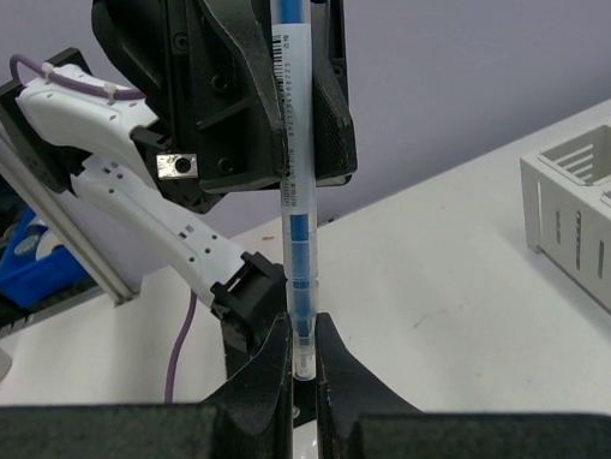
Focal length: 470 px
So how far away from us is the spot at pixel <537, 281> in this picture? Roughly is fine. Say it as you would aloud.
fifty-three centimetres
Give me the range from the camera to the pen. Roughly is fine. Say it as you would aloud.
eleven centimetres
